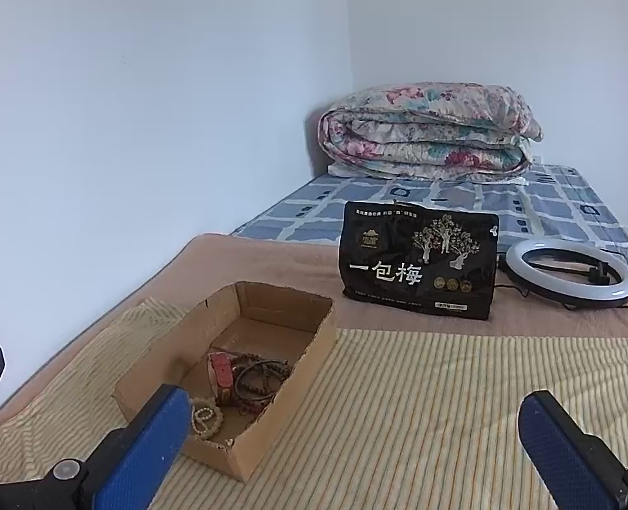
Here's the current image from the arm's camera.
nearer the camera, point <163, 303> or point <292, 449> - Point <292, 449>
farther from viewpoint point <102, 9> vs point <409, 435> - Point <102, 9>
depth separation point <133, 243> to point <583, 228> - 0.123 m
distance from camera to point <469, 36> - 1.401 m
